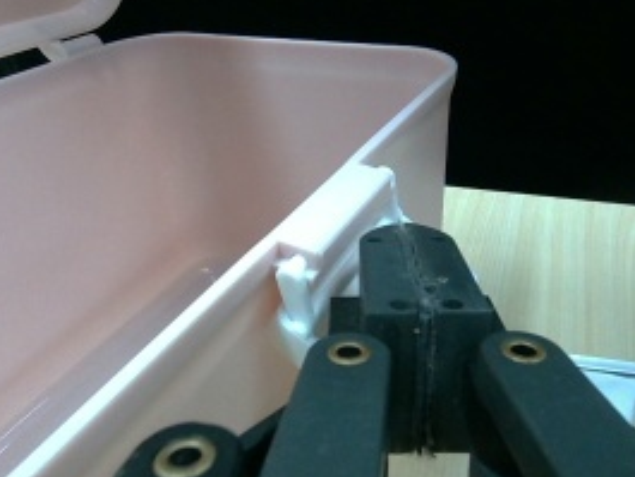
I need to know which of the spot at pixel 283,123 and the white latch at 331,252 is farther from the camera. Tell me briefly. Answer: The spot at pixel 283,123.
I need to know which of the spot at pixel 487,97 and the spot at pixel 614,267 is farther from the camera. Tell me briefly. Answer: The spot at pixel 487,97.
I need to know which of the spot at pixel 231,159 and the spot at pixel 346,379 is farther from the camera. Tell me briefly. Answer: The spot at pixel 231,159.
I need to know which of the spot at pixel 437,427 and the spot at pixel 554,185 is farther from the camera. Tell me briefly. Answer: The spot at pixel 554,185.
